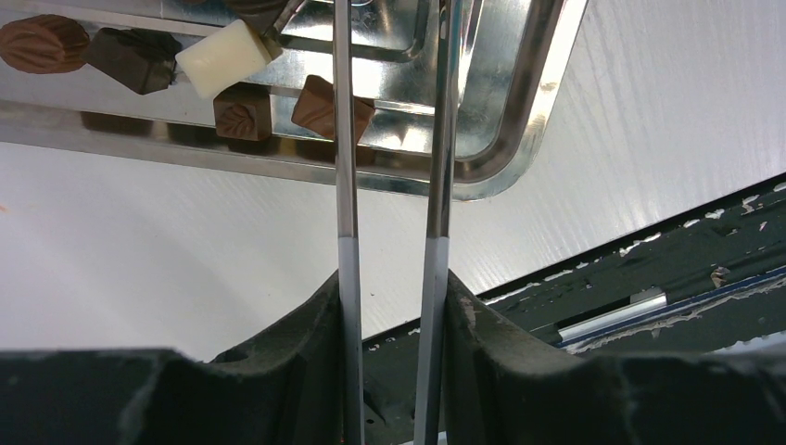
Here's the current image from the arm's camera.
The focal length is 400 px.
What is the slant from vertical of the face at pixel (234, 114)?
roughly 89 deg
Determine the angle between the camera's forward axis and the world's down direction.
roughly 32 deg
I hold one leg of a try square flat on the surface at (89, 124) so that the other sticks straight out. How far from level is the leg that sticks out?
roughly 48 deg
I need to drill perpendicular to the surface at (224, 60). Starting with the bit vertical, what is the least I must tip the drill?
roughly 3 deg
